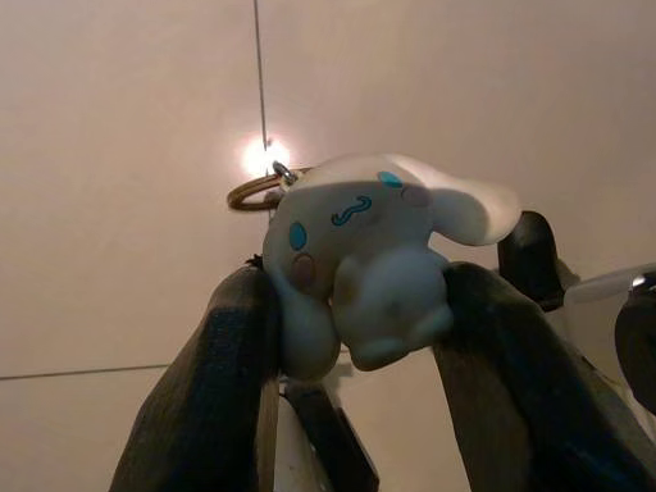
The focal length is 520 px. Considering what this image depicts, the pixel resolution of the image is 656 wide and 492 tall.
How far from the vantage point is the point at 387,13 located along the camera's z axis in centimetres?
61.4

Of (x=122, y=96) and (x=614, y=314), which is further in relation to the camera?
(x=122, y=96)

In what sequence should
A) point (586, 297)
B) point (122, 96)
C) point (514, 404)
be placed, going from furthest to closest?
point (122, 96)
point (586, 297)
point (514, 404)

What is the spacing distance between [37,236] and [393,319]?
62.6 cm

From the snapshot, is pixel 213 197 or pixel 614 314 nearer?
pixel 614 314

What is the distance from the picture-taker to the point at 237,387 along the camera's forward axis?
0.064 meters

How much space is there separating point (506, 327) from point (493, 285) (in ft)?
0.036

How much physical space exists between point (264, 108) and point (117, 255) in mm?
247

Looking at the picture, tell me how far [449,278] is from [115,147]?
1.940 ft

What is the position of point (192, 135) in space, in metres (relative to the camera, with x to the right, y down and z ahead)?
(-0.159, -0.131, 0.607)

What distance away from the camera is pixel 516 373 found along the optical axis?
69mm

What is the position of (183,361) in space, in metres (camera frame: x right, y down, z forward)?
(-0.019, 0.015, 0.069)

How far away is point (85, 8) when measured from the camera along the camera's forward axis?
588 millimetres

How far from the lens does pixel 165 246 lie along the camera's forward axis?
0.616 m

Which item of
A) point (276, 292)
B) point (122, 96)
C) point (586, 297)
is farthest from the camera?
point (122, 96)

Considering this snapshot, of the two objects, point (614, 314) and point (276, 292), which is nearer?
point (276, 292)

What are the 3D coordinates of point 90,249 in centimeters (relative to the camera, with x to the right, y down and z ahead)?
(-28.1, 0.4, 60.7)

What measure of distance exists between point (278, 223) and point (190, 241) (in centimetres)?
54.7

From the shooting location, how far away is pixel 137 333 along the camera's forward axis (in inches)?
24.51

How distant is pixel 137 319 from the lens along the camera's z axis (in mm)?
620

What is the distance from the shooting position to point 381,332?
0.086m

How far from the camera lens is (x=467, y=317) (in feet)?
0.268

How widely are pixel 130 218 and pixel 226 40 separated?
0.782 ft
